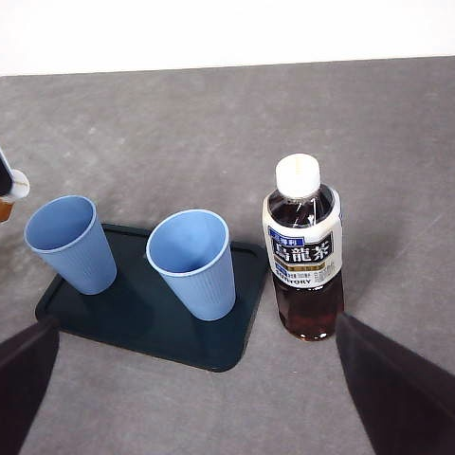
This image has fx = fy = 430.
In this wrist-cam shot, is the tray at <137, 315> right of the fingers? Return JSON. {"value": false}
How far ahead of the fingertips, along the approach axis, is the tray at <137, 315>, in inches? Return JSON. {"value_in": 12.7}
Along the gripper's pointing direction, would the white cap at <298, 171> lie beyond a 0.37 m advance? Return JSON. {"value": false}
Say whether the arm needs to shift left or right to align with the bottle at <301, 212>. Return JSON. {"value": "right"}
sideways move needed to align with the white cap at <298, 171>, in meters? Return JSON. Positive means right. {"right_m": 0.071}
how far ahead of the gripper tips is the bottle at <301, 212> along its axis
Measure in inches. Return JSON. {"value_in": 7.6}
